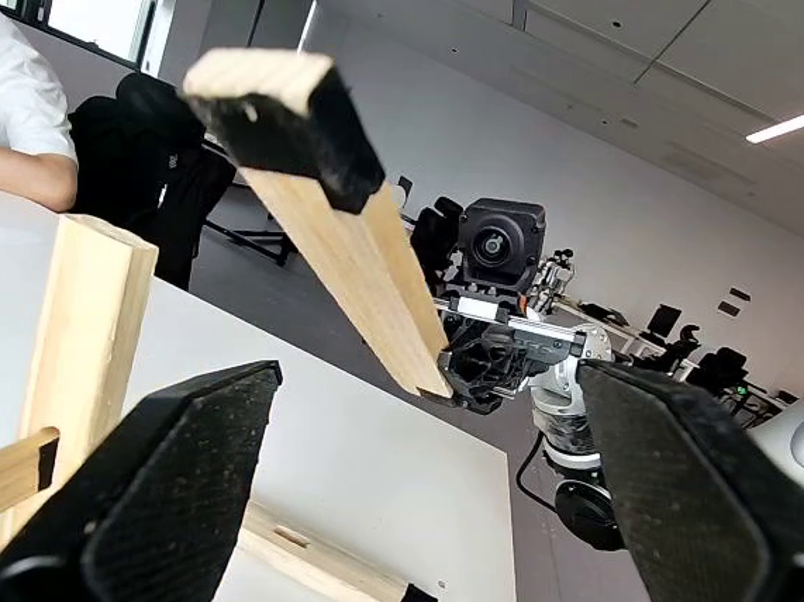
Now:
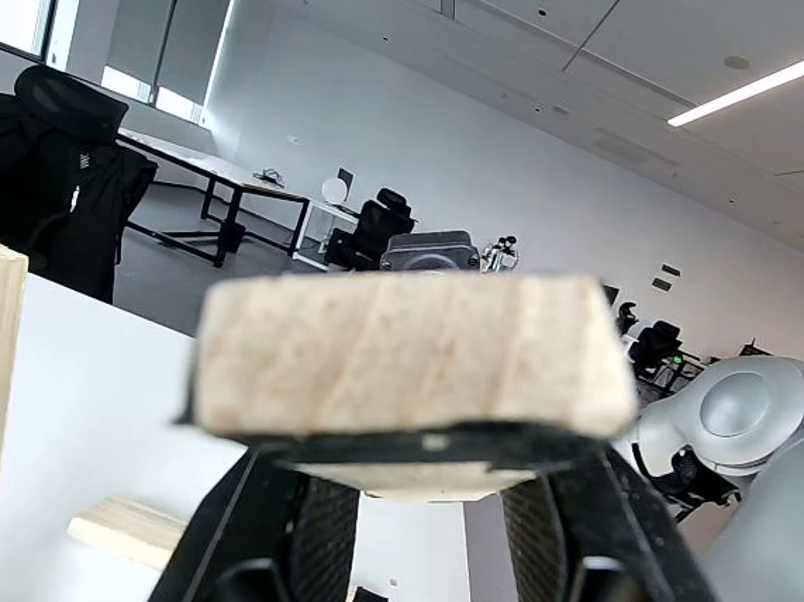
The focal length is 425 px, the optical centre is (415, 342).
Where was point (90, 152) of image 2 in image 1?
[179, 153]
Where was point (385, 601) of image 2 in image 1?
[434, 601]
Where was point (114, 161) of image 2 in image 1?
[199, 162]
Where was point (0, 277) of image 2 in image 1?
[136, 264]
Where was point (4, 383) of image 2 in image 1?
[129, 357]
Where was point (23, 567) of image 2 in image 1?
hidden
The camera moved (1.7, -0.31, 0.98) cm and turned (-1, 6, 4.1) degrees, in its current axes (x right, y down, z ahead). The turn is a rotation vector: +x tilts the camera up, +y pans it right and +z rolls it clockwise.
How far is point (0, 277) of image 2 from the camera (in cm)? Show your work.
In image 1: (136, 264)
Lens distortion: small
With the camera's turn undone = (136, 264) rotated by (1, -6, -4.1) degrees = (61, 273)
Disparity in x = 61 - 0 = 61 px
Pixels from centre = 61 - 415 = -354 px
Depth = (focal length · move right - pixels from centre · move ahead) / disparity = (425 · 1.7 - (-354) · 0.98) / 61 = (722.5 - (-346.92)) / 61 = 1069.42 / 61 = 17.5 cm
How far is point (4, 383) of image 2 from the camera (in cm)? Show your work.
In image 1: (129, 357)
Lens distortion: small
With the camera's turn undone = (129, 357) rotated by (1, -6, -4.1) degrees = (61, 374)
Disparity in x = 61 - 4 = 57 px
Pixels from centre = 61 - 415 = -354 px
Depth = (focal length · move right - pixels from centre · move ahead) / disparity = (425 · 1.7 - (-354) · 0.98) / 57 = (722.5 - (-346.92)) / 57 = 1069.42 / 57 = 18.8 cm
